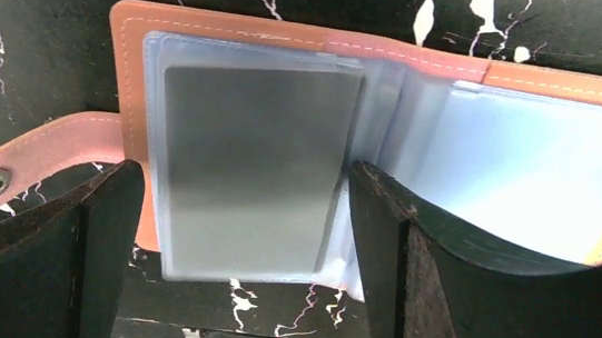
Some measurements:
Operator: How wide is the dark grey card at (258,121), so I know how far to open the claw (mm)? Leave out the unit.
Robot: 58
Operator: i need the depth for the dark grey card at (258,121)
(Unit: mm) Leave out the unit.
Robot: 144
